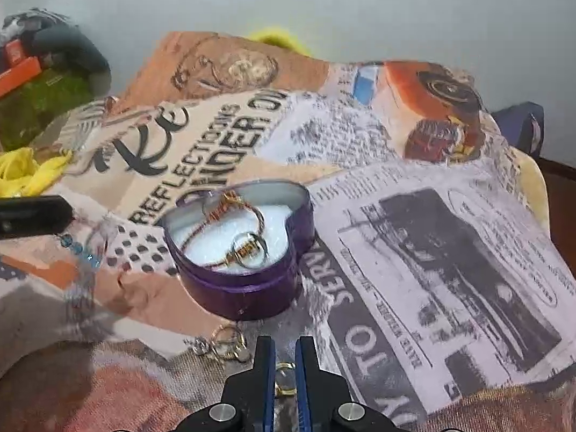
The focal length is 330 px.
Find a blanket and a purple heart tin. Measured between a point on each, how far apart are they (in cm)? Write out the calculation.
Blanket: pixel (450, 244), depth: about 21.1 cm
Purple heart tin: pixel (246, 281), depth: about 16.7 cm
Offset in the image plane: about 13.8 cm
Depth offset = 21.1 - 16.7 = 4.4 cm
Straight-line distance = sqrt(offset in the image plane^2 + depth offset^2) = sqrt(13.8^2 + 4.4^2) = 14.5 cm
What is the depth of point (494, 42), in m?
0.941
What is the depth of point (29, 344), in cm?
15.4
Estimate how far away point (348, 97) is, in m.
0.570
